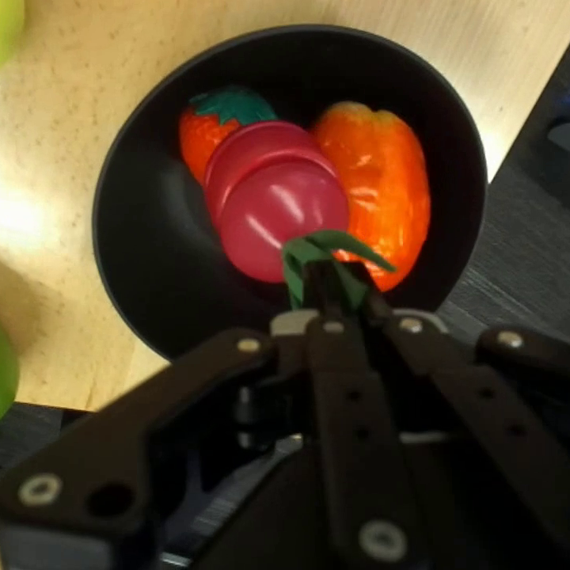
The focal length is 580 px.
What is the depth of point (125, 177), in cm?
25.3
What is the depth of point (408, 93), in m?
0.24
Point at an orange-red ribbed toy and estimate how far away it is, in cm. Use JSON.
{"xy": [378, 178], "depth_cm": 23.9}
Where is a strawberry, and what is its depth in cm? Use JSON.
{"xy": [197, 138], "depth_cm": 24.1}
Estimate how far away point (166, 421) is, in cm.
9.7
